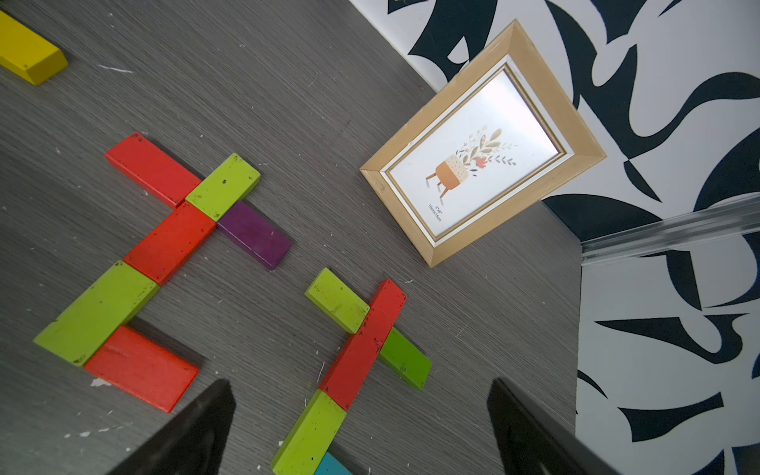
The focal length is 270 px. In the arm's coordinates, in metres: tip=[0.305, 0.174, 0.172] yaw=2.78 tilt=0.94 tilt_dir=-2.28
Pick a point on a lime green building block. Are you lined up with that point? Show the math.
Lime green building block: at (302, 451)
Spot straight below the gripper: (288, 371)
Gap right in the image ~ 0.015 m
Gap up in the image ~ -0.052 m
Image right, in the arm's axes = (cos(yaw), sin(yaw)) = (cos(2.78), sin(2.78)) = (-0.935, 0.354)
Image up, in the arm's axes = (-sin(yaw), cos(yaw)) = (-0.354, -0.935)
Move = gap right * image right + gap up * image up = 0.015 * (-0.935, 0.354) + (-0.052) * (-0.354, -0.935) = (0.004, 0.054) m
Goal = tip + move = (0.305, 0.174) + (0.004, 0.054) = (0.309, 0.228) m
Length of the move = sqrt(0.004**2 + 0.054**2) = 0.054 m
Lined up (within 0.02 m)? 0.054 >= 0.02, so no
